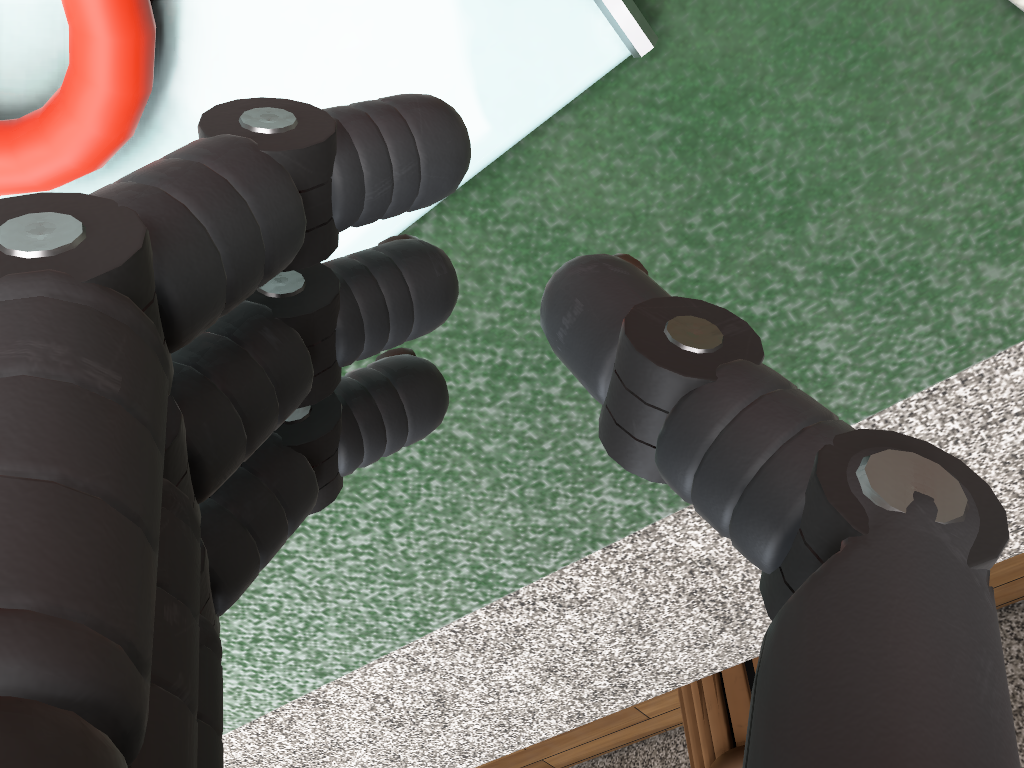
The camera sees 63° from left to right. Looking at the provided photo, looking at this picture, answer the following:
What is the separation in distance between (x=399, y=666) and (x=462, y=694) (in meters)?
0.05

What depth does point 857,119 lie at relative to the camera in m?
0.31

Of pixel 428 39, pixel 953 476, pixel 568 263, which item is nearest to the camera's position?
pixel 953 476

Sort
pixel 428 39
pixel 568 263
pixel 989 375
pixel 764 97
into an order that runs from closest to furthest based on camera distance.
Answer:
pixel 568 263, pixel 428 39, pixel 764 97, pixel 989 375

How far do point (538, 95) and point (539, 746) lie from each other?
218.2 centimetres

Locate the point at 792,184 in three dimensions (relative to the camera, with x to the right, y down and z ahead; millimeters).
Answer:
(110, -78, 327)

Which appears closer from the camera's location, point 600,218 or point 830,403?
point 600,218

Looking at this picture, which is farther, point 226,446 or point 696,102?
point 696,102

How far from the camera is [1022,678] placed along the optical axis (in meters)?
1.69

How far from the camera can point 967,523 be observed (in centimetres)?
8.9

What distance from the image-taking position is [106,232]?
0.07 metres

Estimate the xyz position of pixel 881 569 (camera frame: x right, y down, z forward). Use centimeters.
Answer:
(3.7, 1.8, 8.2)

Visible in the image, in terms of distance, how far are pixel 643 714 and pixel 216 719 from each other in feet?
7.15

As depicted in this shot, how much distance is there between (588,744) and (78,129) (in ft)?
7.23

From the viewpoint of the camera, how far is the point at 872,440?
99mm

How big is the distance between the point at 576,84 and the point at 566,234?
2.59 inches

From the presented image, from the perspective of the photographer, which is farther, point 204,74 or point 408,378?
point 204,74

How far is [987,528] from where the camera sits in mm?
89

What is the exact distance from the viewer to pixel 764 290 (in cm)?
35.8

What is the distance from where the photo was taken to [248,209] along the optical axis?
89mm

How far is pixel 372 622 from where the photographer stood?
1.687 ft

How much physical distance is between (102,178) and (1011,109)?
341 millimetres

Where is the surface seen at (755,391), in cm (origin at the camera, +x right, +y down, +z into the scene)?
(3.0, 0.1, 10.4)
